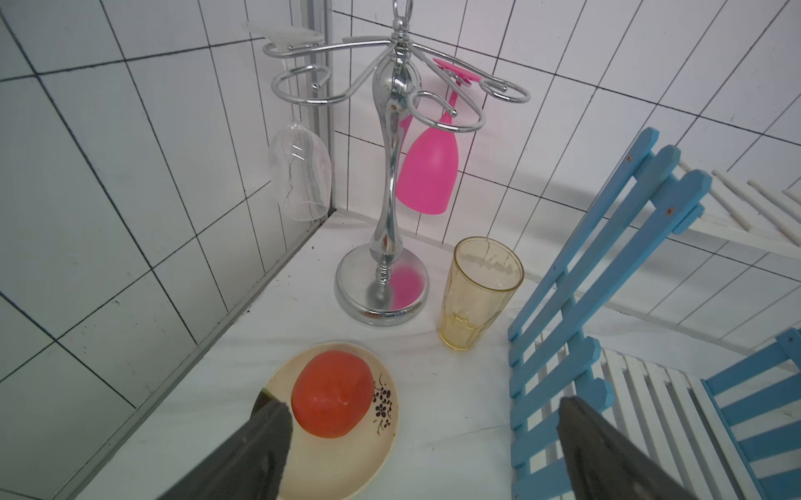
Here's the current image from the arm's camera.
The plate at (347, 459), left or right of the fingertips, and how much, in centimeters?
Left by 6.5 centimeters.
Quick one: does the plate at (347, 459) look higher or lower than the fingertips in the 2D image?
Lower.
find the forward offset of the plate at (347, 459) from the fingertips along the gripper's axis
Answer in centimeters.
10.0 centimeters.
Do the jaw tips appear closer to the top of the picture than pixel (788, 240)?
No.
